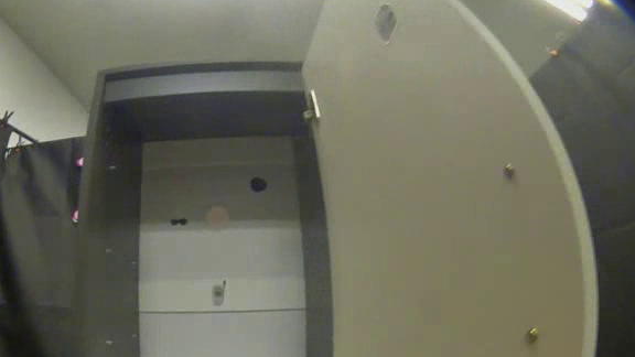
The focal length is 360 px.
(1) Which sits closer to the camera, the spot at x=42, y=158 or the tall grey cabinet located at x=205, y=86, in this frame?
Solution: the tall grey cabinet located at x=205, y=86
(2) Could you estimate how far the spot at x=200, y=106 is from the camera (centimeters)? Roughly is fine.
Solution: 64cm
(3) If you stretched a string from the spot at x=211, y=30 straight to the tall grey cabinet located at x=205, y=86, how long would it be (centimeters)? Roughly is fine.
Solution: 197cm
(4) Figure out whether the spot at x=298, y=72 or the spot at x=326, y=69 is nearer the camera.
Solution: the spot at x=326, y=69
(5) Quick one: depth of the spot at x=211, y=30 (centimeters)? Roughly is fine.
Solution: 223cm
